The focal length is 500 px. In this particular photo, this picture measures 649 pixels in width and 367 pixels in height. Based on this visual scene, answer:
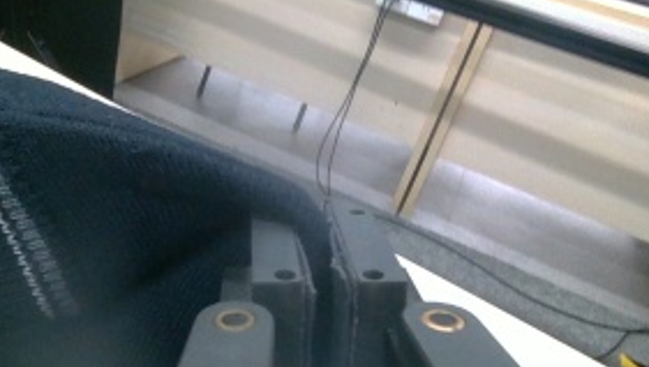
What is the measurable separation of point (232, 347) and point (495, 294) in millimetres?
1482

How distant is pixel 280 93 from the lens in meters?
1.550

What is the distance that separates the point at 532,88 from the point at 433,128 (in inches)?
10.28

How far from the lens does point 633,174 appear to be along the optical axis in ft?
4.368

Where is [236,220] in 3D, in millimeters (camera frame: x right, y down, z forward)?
(-19, 8, 106)

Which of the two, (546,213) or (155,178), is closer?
(155,178)

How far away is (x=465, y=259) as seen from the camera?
4.998ft

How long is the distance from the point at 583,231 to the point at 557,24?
1.143 m

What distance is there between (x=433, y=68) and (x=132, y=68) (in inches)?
47.66

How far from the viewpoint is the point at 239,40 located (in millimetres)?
1518

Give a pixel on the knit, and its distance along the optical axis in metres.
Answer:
[3, 199], 0.088 metres

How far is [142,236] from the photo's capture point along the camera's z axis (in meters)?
0.102

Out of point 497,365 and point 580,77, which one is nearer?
point 497,365

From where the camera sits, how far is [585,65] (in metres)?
1.260

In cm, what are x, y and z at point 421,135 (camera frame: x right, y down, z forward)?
(26.7, -13.5, 147.3)

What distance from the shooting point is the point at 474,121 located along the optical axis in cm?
140.6

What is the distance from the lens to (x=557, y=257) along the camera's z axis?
5.437 ft
